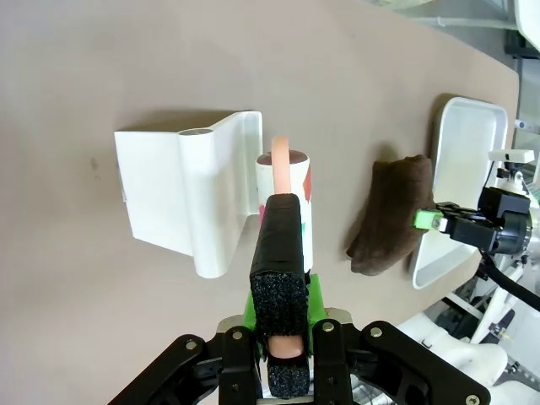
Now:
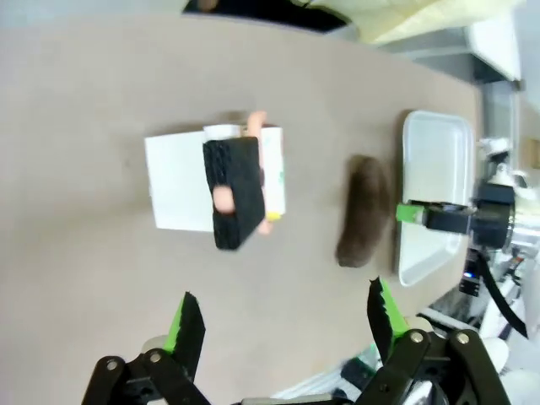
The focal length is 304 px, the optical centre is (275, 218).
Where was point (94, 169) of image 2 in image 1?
[54, 172]
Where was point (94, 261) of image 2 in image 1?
[64, 274]
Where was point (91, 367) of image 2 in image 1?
[73, 372]
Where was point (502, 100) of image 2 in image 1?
[532, 82]
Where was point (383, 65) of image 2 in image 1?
[425, 40]
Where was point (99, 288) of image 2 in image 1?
[73, 301]
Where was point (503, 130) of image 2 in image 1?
[530, 111]
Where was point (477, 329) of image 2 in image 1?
[481, 314]
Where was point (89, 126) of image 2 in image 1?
[45, 120]
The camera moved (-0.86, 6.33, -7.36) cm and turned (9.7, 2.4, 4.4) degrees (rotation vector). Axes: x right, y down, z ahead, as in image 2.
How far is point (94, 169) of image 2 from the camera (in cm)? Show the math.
In image 1: (54, 172)
Lens distortion: too large to triangulate
Estimated depth ≈ 28.2 cm
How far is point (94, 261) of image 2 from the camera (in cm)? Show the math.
In image 1: (64, 274)
Lens distortion: too large to triangulate
Estimated depth ≈ 30.0 cm
